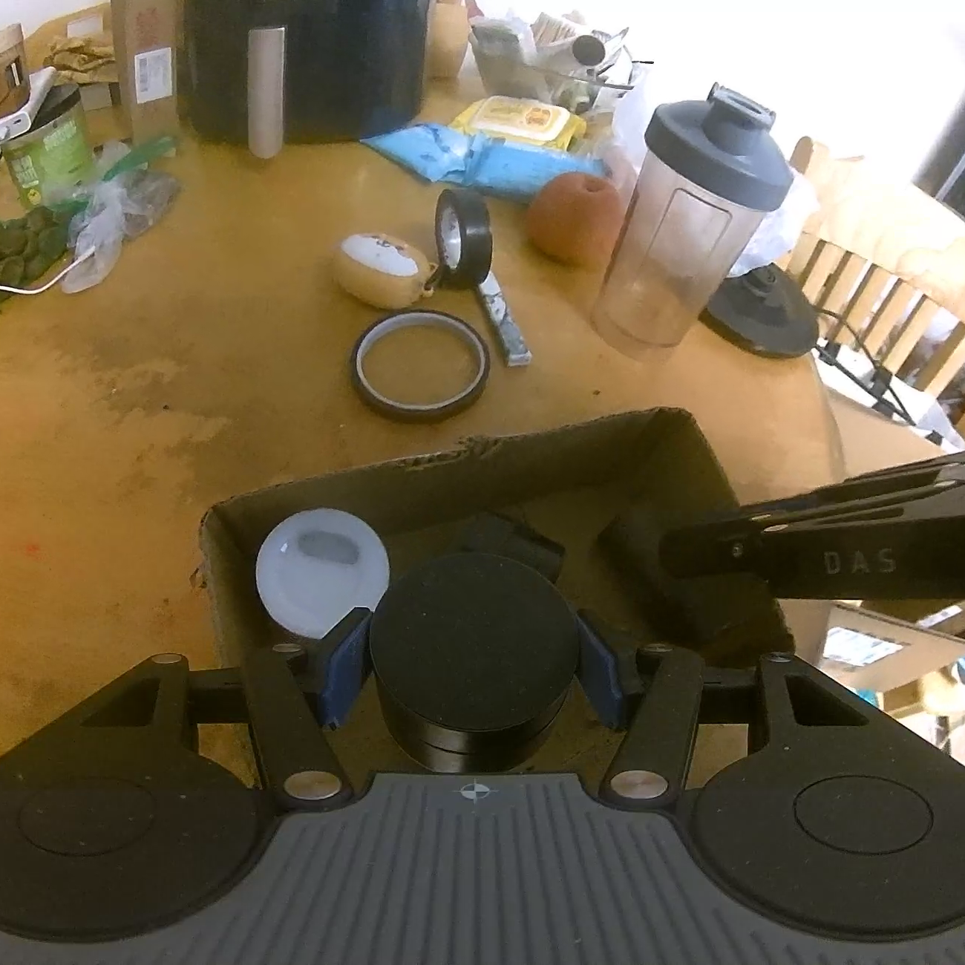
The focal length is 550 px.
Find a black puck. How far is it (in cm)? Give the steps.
Position in the image: (472, 641)
Endpoints: (374, 673), (577, 651)
Span in pixels = sqrt((577 - 374)^2 + (673 - 651)^2) = 204 px
Physical span ≈ 4.7 cm
Depth = focal length * physical span / span in pixels = 550 * 4.7 / 204 = 12.7 cm
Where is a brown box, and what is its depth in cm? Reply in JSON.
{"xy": [146, 82], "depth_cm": 36.6}
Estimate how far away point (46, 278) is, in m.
0.341
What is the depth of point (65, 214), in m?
0.342
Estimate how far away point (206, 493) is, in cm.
28.5
